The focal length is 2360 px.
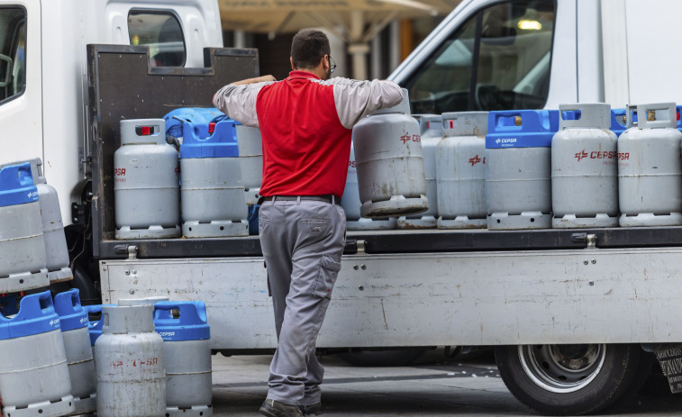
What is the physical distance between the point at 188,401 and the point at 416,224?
186 centimetres

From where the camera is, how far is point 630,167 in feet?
39.6

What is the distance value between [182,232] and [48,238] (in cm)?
130

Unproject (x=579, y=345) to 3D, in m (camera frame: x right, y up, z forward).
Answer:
(1.29, -0.74, 12.72)

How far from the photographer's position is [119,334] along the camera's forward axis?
11883mm

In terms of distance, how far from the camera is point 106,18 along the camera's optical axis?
48.4ft

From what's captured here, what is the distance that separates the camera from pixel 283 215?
11844 mm

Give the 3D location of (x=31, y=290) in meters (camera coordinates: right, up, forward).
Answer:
(-1.61, -0.43, 12.27)

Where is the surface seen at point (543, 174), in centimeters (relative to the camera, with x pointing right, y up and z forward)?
(107, 18, 1247)

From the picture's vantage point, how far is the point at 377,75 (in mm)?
37812

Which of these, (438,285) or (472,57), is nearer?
(438,285)

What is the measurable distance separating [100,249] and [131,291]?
1.01 feet

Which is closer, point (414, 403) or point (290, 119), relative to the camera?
point (290, 119)

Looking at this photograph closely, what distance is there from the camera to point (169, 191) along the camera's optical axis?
13.2 m

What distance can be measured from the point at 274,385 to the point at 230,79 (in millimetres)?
3843

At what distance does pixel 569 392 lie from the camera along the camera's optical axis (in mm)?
12516

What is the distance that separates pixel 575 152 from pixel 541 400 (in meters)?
1.39

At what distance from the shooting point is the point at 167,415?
12.3 m

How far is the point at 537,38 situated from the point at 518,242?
14.9 feet

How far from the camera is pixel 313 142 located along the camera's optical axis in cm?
1182

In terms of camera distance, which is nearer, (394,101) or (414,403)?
(394,101)

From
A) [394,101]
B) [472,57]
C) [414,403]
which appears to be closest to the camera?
[394,101]

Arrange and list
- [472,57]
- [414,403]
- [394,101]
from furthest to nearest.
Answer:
[472,57]
[414,403]
[394,101]
